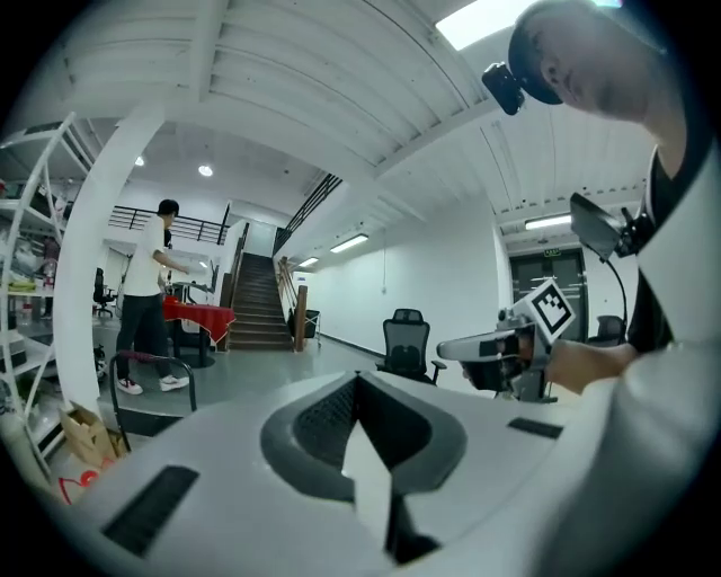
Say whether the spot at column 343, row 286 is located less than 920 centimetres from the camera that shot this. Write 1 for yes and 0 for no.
1

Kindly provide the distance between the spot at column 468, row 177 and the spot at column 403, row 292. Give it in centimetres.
193.0 centimetres

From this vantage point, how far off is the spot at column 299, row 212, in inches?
183.8 inches

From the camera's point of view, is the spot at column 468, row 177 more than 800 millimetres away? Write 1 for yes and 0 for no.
1

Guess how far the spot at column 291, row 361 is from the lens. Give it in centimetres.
239.0 centimetres

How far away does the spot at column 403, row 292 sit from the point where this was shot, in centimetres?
279.4 centimetres

